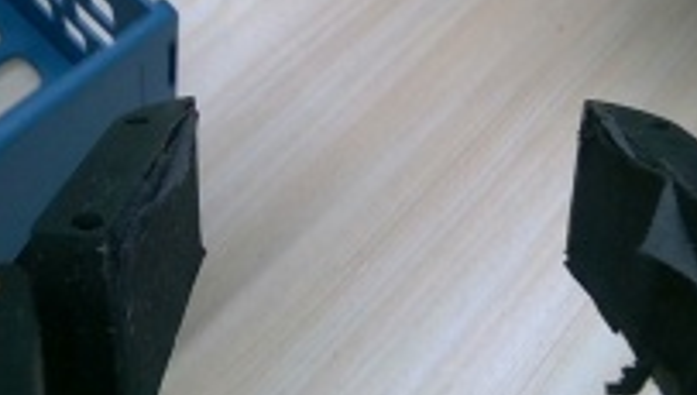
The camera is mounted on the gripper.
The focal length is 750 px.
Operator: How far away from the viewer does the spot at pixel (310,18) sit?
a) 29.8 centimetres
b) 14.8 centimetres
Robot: a
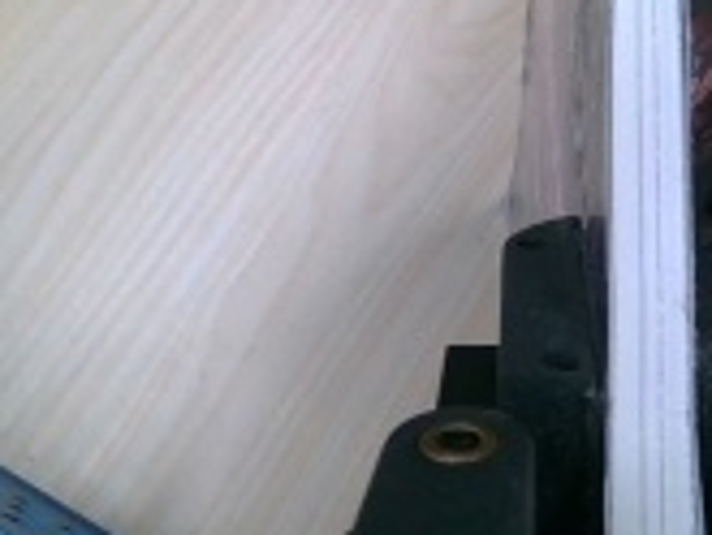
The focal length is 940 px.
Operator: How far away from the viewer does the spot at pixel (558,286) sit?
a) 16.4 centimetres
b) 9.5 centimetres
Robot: b
